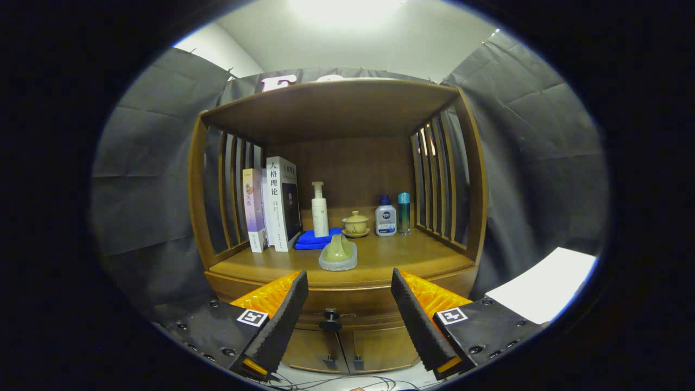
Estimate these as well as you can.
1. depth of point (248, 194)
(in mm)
378mm.
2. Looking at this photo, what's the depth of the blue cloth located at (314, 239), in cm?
44.1cm.
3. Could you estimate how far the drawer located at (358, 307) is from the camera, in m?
0.243m.
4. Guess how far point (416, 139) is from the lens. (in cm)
52.5cm.
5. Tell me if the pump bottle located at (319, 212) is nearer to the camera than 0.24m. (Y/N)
N.
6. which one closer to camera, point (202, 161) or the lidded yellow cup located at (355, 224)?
Point (202, 161).
